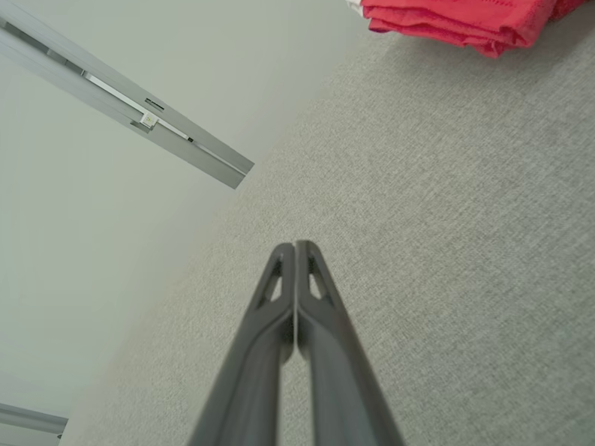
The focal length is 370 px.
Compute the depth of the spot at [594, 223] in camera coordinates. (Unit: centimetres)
14.7
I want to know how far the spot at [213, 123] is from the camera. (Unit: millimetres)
733
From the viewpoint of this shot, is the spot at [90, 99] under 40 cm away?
No
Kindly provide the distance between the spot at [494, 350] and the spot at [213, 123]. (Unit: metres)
0.680
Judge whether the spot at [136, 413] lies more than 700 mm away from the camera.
No
